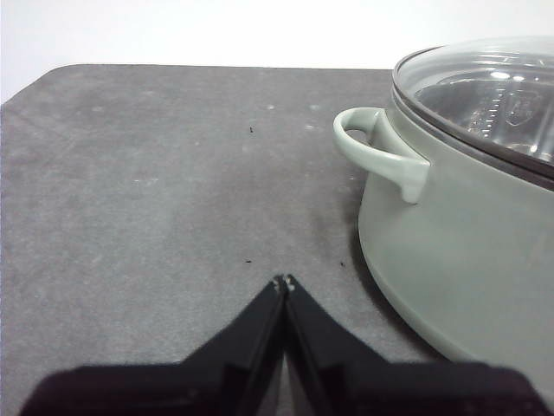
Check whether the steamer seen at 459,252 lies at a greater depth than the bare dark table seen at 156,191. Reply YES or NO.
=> NO
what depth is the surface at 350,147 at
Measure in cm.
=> 20.8
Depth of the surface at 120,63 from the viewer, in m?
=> 0.725
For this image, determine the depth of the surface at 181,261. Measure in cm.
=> 30.9
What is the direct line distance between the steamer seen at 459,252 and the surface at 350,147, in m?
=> 0.075
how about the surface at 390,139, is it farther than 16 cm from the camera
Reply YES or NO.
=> YES
